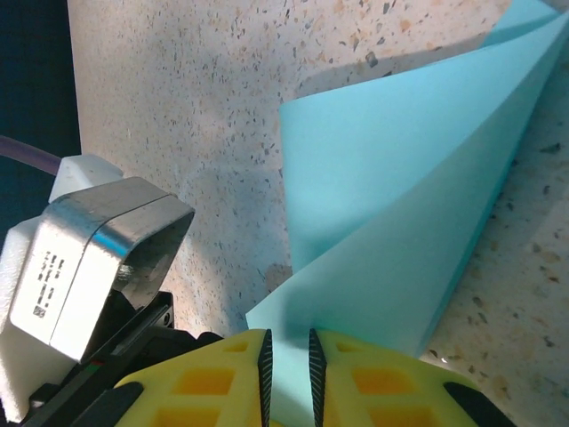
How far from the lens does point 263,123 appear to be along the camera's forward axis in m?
0.14

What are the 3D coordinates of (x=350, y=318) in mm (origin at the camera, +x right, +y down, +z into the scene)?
(18, 28, 98)

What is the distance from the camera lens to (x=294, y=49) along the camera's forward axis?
122mm

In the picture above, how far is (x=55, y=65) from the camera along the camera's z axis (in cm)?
58.8

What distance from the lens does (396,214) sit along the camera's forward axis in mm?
88

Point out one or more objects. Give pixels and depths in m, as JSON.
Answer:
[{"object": "sheet", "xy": [400, 231], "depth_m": 0.088}, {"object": "silver labelled box", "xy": [99, 258], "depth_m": 0.081}]

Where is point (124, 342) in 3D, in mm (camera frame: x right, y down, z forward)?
(-65, 50, 138)

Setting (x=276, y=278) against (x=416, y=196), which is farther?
(x=276, y=278)

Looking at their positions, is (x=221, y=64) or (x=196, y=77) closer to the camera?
(x=221, y=64)

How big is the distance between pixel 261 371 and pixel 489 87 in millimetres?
78

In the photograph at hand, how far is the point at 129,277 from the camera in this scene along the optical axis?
0.351 feet

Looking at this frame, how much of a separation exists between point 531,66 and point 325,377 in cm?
7.1

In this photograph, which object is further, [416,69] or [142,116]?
[142,116]

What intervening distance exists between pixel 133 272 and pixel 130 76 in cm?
24.7

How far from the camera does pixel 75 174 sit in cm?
11.7

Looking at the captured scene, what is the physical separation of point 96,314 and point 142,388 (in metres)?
0.03

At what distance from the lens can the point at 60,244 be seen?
0.08 meters

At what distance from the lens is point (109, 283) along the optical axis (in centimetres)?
8.2
